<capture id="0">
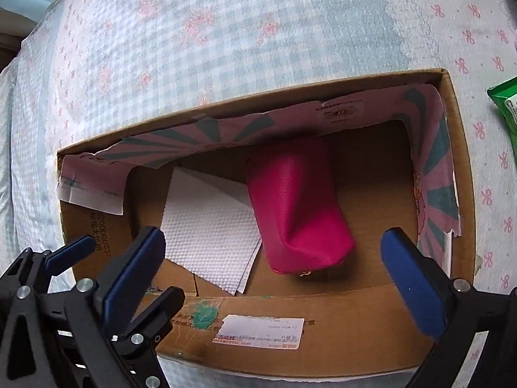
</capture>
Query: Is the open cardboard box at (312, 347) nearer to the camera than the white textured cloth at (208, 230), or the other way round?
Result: open cardboard box
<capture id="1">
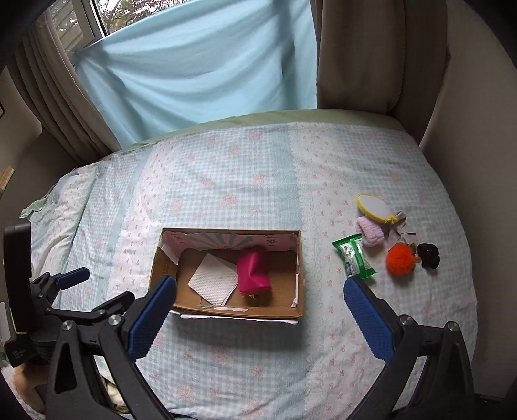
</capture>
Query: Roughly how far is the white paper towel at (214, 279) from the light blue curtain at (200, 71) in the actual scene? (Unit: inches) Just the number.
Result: 36.7
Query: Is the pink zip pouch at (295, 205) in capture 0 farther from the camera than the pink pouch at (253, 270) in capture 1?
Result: no
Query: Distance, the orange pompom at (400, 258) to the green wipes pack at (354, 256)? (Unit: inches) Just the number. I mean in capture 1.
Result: 4.6
